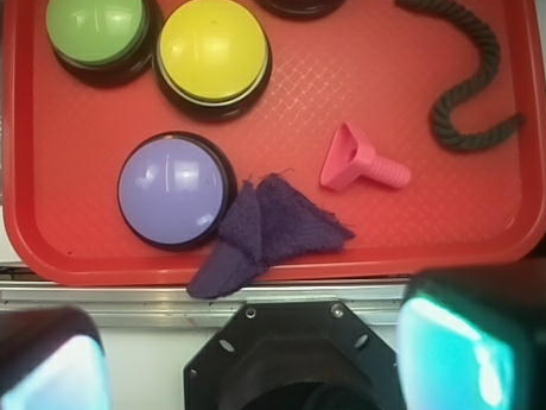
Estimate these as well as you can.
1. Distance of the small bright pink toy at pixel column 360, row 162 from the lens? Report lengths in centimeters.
25.6 cm
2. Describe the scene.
A red tray holds several round, button-like objects, including green, yellow and light purple ones, along with a dark rope, a pink plastic piece and a purple cloth. Below the tray are a metal rail and a black mount, and blurry gripper parts with glowing light show at the lower corners.
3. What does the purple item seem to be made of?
It seems to be made of soft fabric with frayed edges.
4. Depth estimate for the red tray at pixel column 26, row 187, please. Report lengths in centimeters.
27.6 cm
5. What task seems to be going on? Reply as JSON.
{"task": "picking up or sorting small objects on a tray with a gripper"}
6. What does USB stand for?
Universal Serial Bus
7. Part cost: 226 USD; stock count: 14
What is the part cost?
The part cost is 226 USD.
